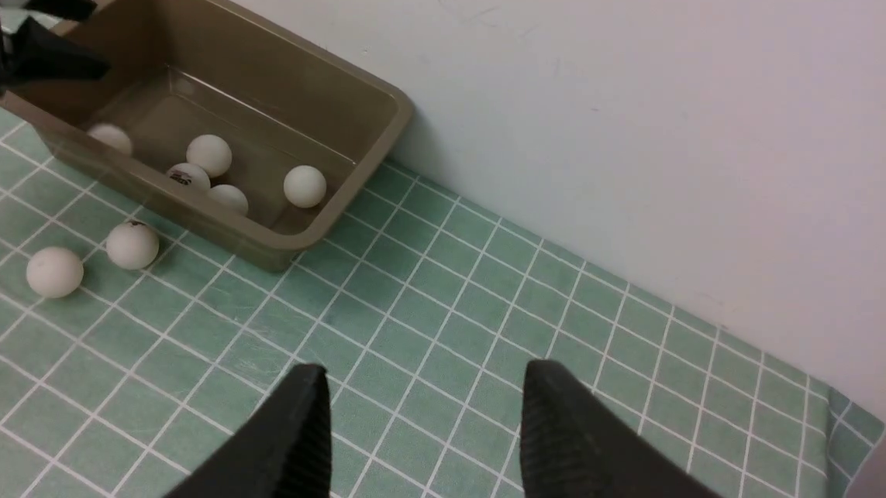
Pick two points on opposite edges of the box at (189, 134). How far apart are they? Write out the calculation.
Actual span ≈ 21.4 cm
Endpoints: (150, 209), (254, 14)
Apparent span = √((254 − 150)² + (209 − 14)²) = 221 px
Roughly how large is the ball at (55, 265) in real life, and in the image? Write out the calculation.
Actual span ≈ 3.9 cm
Endpoints: (55, 246), (55, 297)
Apparent span = 297 − 246 = 51 px
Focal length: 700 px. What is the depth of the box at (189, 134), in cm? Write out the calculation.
Depth = focal length × actual span / apparent span = 700 × 21.4 / 221 = 67.8 cm
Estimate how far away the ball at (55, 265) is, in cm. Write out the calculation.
Depth = focal length × actual span / apparent span = 700 × 3.9 / 51 = 53.5 cm
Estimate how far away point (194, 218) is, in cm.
58.3
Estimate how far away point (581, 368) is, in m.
0.639
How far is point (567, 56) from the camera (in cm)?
57.4
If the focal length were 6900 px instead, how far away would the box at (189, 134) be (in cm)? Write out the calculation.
Depth = focal length × actual span / apparent span = 6900 × 21.4 / 221 = 668.1 cm
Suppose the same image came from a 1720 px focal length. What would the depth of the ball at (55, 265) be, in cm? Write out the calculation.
Depth = focal length × actual span / apparent span = 1720 × 3.9 / 51 = 131.5 cm
